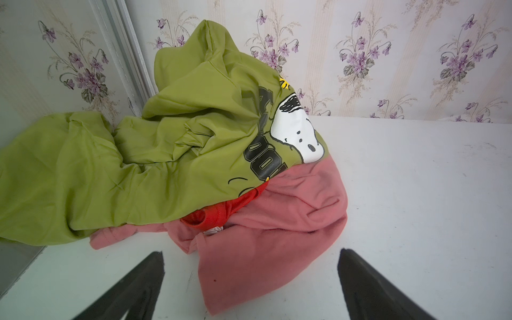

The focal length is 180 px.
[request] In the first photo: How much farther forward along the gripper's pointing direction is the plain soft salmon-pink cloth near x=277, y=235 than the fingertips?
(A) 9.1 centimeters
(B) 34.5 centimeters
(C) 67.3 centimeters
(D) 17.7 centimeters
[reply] A
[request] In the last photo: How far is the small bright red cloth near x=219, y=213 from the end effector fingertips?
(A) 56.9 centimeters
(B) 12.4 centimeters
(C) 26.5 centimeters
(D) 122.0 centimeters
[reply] B
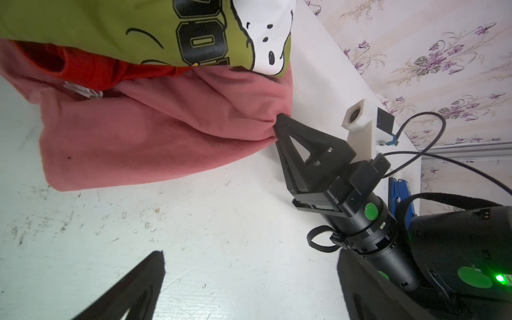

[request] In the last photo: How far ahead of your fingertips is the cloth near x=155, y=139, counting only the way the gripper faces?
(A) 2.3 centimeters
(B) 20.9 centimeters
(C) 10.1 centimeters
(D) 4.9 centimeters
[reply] C
